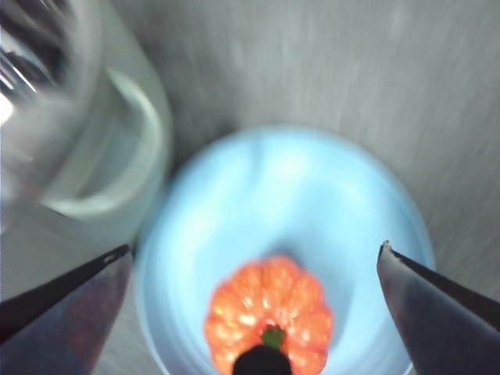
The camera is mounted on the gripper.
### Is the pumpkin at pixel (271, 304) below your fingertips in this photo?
yes

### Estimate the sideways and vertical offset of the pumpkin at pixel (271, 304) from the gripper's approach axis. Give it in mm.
9 right; 64 down

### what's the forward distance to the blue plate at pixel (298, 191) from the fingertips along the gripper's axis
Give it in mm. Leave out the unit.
144

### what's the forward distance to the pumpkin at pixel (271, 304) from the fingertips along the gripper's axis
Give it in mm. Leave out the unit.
49

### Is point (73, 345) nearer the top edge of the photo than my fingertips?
no

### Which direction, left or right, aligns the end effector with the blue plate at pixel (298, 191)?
right

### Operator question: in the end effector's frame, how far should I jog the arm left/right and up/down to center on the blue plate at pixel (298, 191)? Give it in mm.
34 right; 33 down

